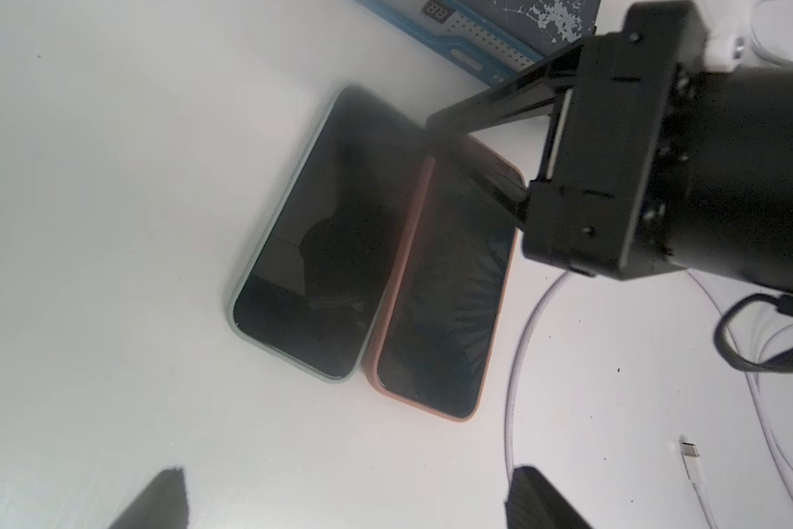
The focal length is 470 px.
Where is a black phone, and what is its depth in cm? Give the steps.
Pixel: (312, 287)
Opposite edges: (282, 355), (402, 114)
Size in pixels = sqrt((402 - 282)**2 + (355 - 114)**2) = 269 px
Actual size ~ 14.6 cm
Distance from the camera = focal length * actual size / size in pixels = 470 * 14.6 / 269 = 25.5 cm
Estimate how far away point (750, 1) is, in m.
0.139
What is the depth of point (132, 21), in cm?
24.7
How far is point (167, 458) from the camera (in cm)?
21.4
